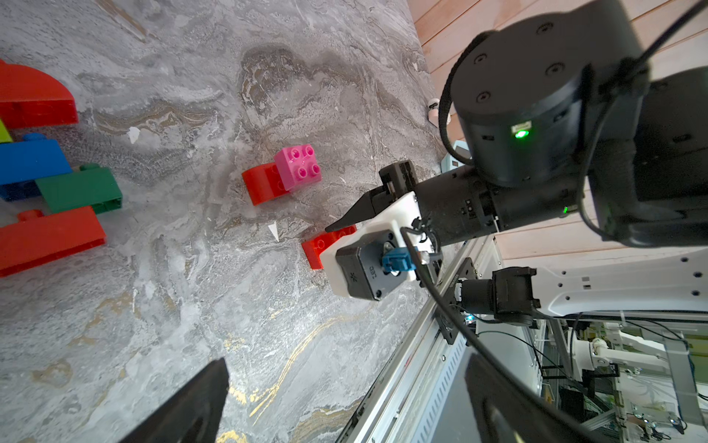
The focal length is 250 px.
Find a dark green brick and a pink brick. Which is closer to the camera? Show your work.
Dark green brick: pixel (89, 186), depth ~ 14.8 cm
Pink brick: pixel (296, 160), depth ~ 22.0 cm
Depths: 14.8 < 22.0
Closer to the camera: dark green brick
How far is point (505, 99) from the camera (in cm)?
11.9
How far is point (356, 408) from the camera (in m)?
0.29
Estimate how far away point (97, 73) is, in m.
0.18
